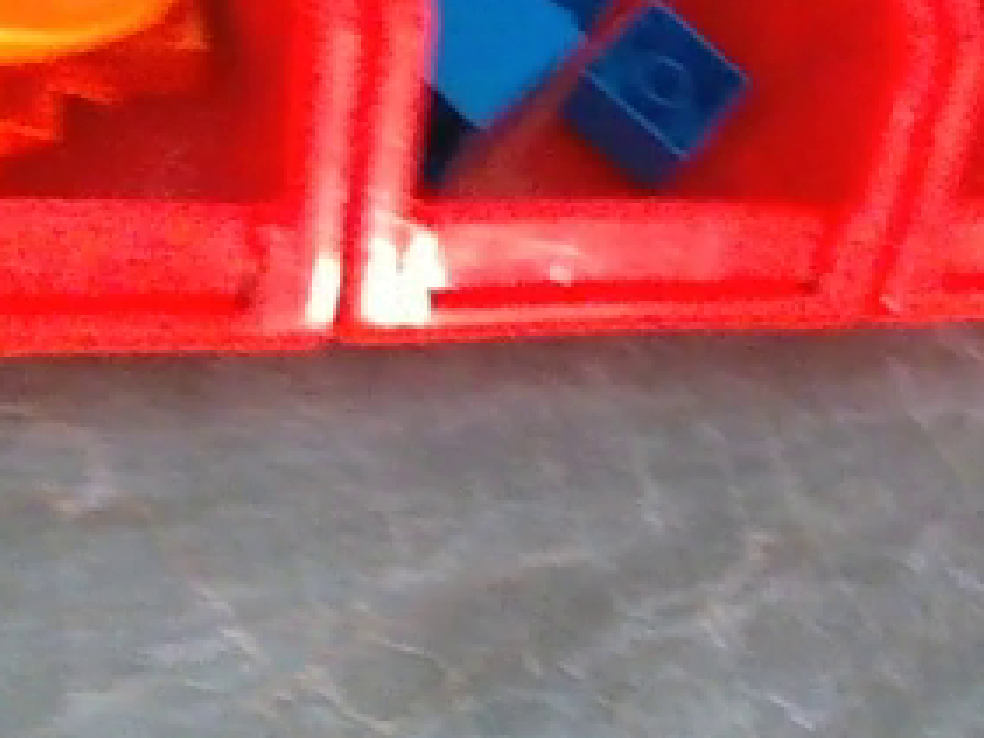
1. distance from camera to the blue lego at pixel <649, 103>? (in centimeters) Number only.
31.8
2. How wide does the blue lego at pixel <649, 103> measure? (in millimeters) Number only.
32
